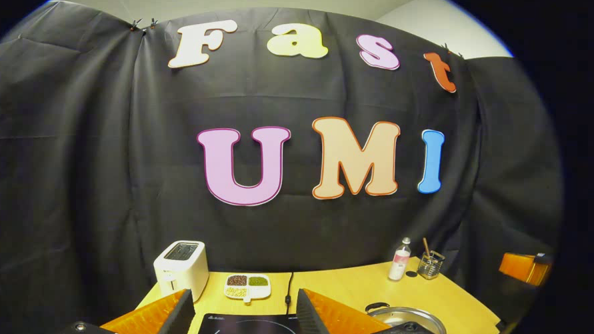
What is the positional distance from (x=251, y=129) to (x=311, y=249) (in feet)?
1.733

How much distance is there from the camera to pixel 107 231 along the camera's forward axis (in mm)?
482

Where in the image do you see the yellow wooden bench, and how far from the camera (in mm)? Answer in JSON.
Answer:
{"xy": [347, 288], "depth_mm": 626}

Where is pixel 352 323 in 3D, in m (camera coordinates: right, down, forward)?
(0.033, 0.082, 0.075)

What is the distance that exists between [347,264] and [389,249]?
0.677 ft

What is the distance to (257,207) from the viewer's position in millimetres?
700

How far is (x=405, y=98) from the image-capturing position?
829 mm

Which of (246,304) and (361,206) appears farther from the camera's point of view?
(361,206)

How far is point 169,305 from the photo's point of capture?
0.257 feet

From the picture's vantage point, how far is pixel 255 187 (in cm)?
69.7

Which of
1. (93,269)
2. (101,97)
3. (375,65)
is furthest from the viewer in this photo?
(375,65)

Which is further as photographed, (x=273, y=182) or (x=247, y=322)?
(x=273, y=182)

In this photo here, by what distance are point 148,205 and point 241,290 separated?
487mm

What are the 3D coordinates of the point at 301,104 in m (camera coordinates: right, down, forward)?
(0.025, -0.251, 0.727)

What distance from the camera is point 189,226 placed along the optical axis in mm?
654

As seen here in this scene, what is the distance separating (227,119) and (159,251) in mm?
613

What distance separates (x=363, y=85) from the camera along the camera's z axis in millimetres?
784

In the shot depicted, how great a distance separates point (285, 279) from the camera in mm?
678
